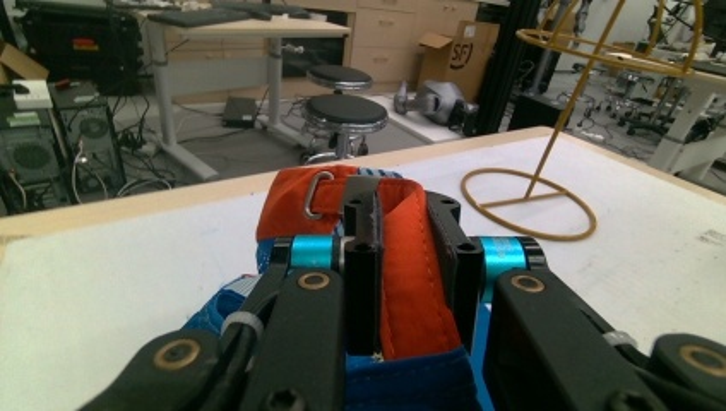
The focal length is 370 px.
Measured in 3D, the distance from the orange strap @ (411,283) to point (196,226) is 0.9 feet.
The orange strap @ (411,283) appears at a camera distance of 0.3 feet.
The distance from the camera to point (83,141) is 4.3 feet.
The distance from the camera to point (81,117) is 4.2 feet.
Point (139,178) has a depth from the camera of 5.0 feet.
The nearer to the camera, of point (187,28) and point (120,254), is point (120,254).
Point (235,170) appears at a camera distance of 5.6 feet.
